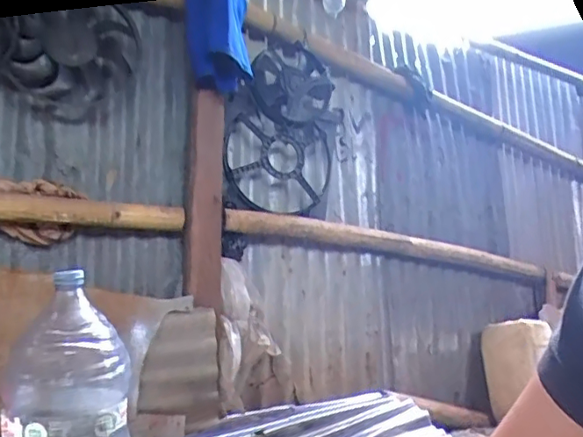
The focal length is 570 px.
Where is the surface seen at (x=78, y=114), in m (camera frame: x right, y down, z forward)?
(-0.529, -0.259, 1.410)

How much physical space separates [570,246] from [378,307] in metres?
1.10

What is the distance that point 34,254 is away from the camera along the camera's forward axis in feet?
5.20

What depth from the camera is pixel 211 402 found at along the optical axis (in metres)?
1.62

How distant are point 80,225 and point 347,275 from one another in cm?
89.6

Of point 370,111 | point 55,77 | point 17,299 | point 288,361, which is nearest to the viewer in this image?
point 55,77

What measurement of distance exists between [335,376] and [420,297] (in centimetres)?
42.4

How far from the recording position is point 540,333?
6.900ft

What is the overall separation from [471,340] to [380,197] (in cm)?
66.5

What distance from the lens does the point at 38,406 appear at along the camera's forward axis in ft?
3.83

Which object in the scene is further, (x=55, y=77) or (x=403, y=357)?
(x=403, y=357)

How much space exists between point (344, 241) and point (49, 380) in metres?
1.08

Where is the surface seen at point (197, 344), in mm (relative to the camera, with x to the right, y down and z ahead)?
(-271, 366, 1647)

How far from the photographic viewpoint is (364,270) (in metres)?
1.99

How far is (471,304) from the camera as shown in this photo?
222.6 centimetres

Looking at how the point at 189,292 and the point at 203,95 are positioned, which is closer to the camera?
the point at 203,95

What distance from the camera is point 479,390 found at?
227.8 cm

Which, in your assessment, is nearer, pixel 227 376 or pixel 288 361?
pixel 227 376

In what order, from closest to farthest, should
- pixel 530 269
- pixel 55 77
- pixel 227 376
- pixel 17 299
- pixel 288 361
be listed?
1. pixel 55 77
2. pixel 17 299
3. pixel 227 376
4. pixel 288 361
5. pixel 530 269

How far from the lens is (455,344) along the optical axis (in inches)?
85.19

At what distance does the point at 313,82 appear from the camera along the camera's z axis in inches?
70.54

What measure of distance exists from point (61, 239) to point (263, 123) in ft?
2.20

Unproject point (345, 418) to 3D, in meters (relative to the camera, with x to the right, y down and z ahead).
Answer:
(0.164, 0.606, 1.720)
